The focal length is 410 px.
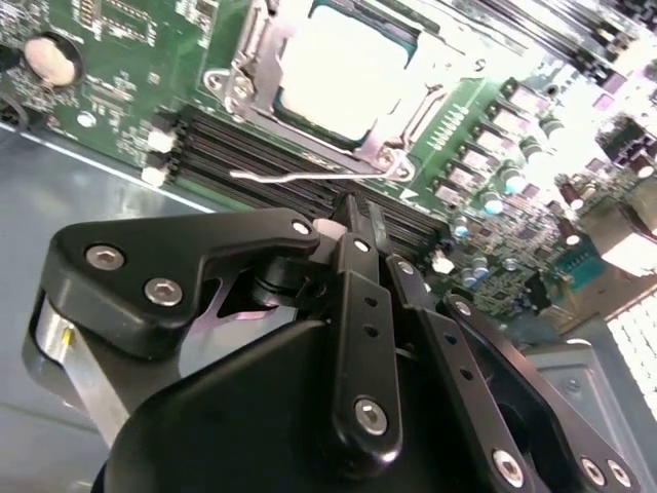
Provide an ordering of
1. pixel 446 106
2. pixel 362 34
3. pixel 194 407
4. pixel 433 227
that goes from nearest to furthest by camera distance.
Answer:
pixel 194 407 < pixel 362 34 < pixel 446 106 < pixel 433 227

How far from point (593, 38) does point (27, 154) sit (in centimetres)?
24.4

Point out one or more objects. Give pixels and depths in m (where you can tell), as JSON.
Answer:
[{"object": "cpu", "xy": [344, 72], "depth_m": 0.160}, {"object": "thin wire lever", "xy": [309, 175]}]

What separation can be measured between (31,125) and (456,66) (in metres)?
0.20

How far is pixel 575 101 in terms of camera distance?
16.6 centimetres

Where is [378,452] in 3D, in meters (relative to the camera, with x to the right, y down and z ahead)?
(0.008, 0.031, 0.060)

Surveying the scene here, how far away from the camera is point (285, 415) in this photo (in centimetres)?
6.7

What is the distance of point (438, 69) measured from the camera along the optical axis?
0.520ft

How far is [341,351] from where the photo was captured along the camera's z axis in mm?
75

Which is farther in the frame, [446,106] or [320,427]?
[446,106]

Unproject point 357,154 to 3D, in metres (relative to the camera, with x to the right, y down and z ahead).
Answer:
(0.014, -0.040, 0.184)

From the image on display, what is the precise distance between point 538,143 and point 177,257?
0.536 ft

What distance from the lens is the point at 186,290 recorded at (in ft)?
0.25

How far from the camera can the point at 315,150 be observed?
190mm

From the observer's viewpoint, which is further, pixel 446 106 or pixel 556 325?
pixel 556 325

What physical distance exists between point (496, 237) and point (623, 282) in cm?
6.2

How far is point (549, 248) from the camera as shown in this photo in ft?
0.71

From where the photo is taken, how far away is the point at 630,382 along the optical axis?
0.17m
